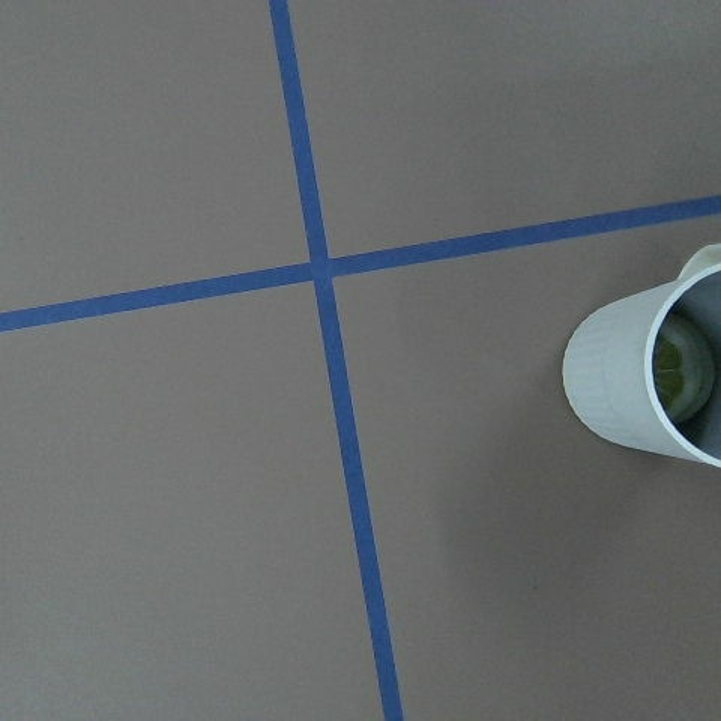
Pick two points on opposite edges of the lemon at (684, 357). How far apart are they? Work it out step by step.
Real span ≈ 5.3 cm
Opposite edges: (684, 317), (684, 422)
Span in the image = 422 − 317 = 105 px
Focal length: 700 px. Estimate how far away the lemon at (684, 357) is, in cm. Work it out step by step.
Distance = focal length × real span ÷ span in the image = 700 × 5.3 ÷ 105 = 35.3 cm
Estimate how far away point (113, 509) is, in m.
0.37
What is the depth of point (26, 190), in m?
0.38
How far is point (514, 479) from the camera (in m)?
0.37
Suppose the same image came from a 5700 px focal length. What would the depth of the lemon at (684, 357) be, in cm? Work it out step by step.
Distance = focal length × real span ÷ span in the image = 5700 × 5.3 ÷ 105 = 287.7 cm
